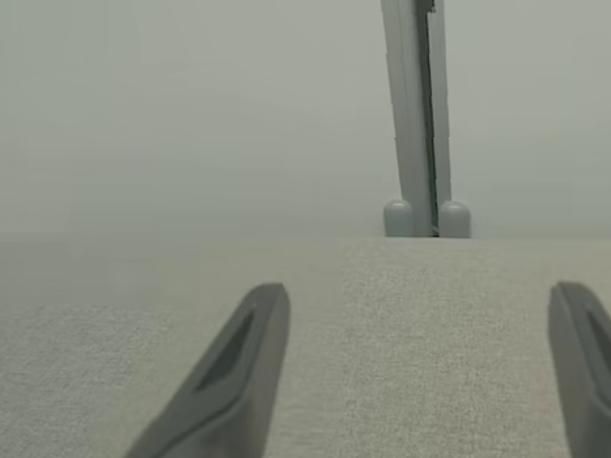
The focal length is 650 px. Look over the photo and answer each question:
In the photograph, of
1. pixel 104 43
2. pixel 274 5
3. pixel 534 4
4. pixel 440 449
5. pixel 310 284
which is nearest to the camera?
pixel 440 449

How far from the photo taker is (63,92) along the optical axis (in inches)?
35.02

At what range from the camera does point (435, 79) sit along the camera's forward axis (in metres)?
0.727

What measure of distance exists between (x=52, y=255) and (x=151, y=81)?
0.355m

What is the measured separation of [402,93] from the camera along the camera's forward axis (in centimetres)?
75.1

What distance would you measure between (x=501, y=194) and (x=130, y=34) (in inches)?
19.21

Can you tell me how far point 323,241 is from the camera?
506 mm

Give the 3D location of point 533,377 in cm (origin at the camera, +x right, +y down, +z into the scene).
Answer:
(11.6, 7.7, 31.9)

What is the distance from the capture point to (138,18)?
2.643ft

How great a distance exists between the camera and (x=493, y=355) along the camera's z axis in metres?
0.341

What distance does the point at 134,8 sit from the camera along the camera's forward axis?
0.800 meters

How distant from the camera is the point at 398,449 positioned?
0.960 ft

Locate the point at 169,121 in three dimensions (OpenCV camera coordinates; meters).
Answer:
(-0.171, -0.137, 0.863)

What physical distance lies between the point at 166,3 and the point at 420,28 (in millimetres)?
296

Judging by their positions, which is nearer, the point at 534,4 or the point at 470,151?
the point at 534,4

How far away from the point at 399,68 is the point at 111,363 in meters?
0.484

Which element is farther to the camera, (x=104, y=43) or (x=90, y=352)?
(x=104, y=43)

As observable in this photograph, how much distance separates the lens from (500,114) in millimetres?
719

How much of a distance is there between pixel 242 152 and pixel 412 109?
0.231 m

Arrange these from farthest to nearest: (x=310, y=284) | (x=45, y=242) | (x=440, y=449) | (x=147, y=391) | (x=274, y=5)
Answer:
(x=274, y=5)
(x=45, y=242)
(x=310, y=284)
(x=147, y=391)
(x=440, y=449)

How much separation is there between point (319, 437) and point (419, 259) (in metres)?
0.182

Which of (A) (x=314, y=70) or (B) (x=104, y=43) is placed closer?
(A) (x=314, y=70)

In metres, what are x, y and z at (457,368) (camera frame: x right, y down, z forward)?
(0.080, 0.075, 0.336)
